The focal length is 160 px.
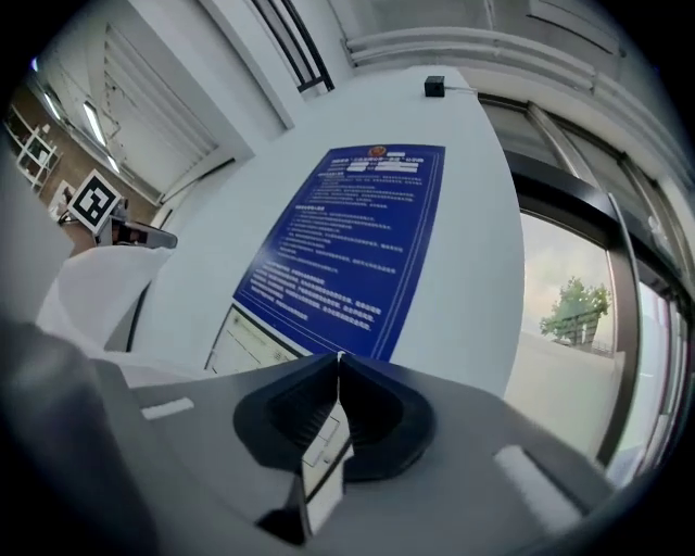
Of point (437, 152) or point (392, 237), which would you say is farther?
point (437, 152)

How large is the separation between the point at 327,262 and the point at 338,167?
0.248 m

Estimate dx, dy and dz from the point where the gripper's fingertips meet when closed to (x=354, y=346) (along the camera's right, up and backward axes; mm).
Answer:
(17, -31, -76)

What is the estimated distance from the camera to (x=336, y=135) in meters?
0.445

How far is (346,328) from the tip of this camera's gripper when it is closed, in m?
0.089

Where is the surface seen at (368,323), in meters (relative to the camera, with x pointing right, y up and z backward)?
(0.026, -0.057, -0.189)

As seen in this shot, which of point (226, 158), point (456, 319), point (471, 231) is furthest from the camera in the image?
point (226, 158)

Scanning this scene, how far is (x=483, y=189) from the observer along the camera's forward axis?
20.7 centimetres

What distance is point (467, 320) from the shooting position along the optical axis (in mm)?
156

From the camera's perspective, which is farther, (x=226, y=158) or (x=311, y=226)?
(x=226, y=158)

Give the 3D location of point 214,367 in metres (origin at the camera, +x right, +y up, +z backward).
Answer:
(-0.250, -0.176, -0.237)

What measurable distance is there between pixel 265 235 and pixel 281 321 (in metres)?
0.198

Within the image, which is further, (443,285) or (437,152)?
(437,152)

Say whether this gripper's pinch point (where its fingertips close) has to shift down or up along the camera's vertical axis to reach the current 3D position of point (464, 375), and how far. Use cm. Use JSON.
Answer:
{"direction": "down", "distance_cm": 5.4}

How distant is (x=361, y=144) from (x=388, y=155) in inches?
4.33

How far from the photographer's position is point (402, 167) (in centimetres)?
27.6

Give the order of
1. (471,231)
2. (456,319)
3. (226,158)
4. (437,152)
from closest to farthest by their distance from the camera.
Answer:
1. (456,319)
2. (471,231)
3. (437,152)
4. (226,158)

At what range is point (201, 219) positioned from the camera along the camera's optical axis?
0.607m

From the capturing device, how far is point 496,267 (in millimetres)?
164

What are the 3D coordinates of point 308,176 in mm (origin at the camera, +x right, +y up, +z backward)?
(-93, 244, -367)

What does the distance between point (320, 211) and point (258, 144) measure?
0.841m

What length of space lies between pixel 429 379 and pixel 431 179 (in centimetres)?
29.9

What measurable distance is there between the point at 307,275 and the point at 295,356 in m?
0.117

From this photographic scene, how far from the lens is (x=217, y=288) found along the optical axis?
1.058ft

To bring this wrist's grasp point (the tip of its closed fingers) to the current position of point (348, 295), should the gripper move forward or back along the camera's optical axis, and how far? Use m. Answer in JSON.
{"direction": "forward", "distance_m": 0.103}

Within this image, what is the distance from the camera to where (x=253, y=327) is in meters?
0.241

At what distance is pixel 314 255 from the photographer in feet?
0.833
